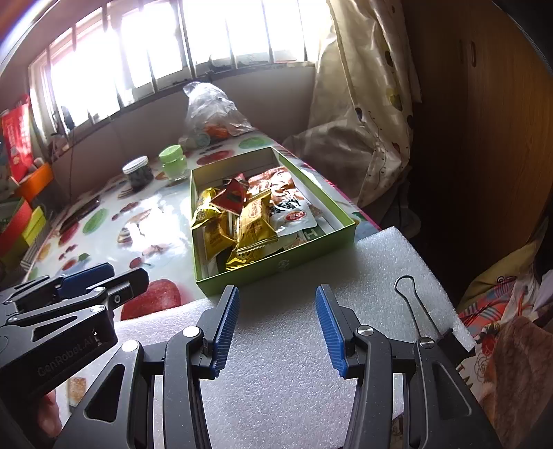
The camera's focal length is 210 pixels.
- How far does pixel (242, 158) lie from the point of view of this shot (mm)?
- Its depth is about 348 millimeters.
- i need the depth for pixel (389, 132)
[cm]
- The depth is 49.8 centimeters.
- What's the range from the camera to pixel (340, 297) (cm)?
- Approximately 15.9 centimeters.
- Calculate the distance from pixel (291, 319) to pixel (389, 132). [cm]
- That's roughly 59.0 centimeters.
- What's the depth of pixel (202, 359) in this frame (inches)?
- Roughly 2.6 inches.
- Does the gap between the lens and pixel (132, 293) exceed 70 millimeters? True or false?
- true
